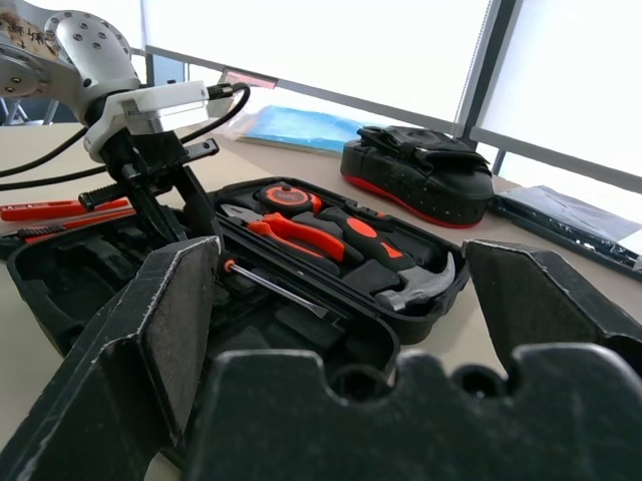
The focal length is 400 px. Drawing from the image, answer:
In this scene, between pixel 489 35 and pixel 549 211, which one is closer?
pixel 549 211

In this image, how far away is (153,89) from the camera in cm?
22.5

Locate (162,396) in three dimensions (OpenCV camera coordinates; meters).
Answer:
(-0.025, 0.026, 0.064)

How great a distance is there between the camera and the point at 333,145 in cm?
67.1

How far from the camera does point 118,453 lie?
0.200ft

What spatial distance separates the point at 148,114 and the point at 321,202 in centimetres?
22.8

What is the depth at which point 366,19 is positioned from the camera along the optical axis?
3.108ft

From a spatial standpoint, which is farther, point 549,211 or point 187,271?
point 549,211

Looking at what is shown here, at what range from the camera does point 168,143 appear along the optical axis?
0.276 metres

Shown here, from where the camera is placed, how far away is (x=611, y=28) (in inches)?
26.57

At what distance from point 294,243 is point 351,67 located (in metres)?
0.791

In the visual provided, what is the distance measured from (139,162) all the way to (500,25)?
780 mm

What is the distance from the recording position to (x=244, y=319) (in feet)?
0.821

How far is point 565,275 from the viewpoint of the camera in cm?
6.9

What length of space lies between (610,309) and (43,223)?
40.4 centimetres

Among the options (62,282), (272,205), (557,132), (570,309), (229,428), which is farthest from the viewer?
(557,132)

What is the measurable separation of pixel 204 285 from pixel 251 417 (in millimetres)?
51

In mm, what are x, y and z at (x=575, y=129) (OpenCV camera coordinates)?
(480, -200, 730)

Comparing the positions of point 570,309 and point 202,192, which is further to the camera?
point 202,192

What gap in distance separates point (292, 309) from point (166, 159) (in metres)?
0.135

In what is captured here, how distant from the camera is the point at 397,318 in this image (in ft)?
0.834

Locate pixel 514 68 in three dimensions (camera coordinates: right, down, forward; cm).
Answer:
(39.9, -34.2, 79.6)

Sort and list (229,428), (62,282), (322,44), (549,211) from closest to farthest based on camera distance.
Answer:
1. (229,428)
2. (62,282)
3. (549,211)
4. (322,44)
